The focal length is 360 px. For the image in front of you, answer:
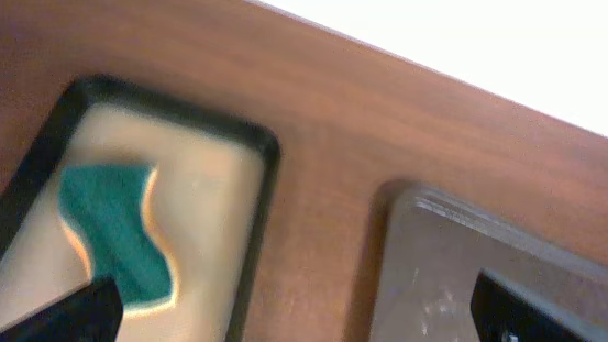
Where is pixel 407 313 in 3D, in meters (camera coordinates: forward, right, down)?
(0.344, 0.099, 0.137)

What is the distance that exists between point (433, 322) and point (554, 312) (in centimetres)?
31.5

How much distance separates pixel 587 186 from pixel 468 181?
213mm

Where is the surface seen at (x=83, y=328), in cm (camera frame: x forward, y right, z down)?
(8.1, -5.1, 3.6)

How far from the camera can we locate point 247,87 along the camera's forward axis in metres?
0.39

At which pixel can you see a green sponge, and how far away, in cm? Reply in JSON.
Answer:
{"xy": [117, 232], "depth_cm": 26.2}

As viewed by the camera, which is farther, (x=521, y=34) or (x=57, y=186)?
(x=521, y=34)

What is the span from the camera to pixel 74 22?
0.35 m

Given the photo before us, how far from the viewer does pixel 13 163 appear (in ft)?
0.94

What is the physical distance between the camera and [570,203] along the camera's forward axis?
479 mm

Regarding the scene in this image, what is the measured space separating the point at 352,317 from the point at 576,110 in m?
0.49

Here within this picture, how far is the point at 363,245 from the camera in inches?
14.11

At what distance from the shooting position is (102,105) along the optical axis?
32.4 cm

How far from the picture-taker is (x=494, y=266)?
398 millimetres

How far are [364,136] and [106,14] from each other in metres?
0.31

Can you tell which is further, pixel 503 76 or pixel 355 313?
pixel 503 76

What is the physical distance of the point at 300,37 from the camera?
1.441 ft

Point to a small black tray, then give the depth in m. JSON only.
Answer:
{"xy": [267, 179], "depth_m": 0.342}
